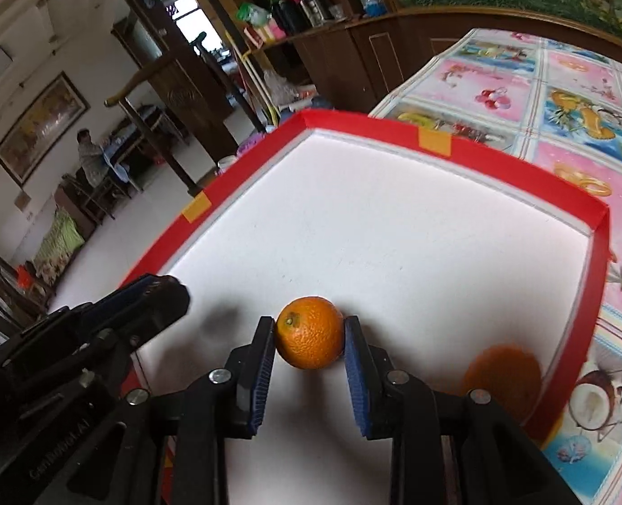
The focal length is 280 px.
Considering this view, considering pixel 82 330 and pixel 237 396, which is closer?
pixel 237 396

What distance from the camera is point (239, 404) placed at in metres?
0.070

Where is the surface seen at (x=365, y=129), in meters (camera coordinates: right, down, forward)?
(0.044, -0.100, 0.206)

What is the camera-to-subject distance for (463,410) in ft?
0.207

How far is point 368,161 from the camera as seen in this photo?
203mm

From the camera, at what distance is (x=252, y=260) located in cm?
18.7

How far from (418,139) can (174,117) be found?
4.186 m

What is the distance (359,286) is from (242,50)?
207.2cm

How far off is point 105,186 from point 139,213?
41.47 inches

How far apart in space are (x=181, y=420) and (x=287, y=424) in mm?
76

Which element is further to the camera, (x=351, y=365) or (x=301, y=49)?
(x=301, y=49)

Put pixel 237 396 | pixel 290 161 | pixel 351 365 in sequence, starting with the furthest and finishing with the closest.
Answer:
pixel 290 161, pixel 351 365, pixel 237 396

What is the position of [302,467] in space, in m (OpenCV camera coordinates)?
(-0.004, 0.100, 0.101)

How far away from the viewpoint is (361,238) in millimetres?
164

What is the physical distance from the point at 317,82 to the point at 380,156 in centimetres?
156.7

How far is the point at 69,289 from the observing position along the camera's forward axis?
2.475m

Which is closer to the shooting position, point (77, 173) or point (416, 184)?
point (416, 184)

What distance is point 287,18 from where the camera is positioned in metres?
1.113

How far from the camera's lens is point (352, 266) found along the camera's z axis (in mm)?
156

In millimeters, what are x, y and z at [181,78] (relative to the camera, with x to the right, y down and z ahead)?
(-477, -648, 801)

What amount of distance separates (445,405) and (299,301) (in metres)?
0.073

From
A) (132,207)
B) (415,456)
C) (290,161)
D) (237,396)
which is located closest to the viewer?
(415,456)

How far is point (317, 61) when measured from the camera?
129.5cm
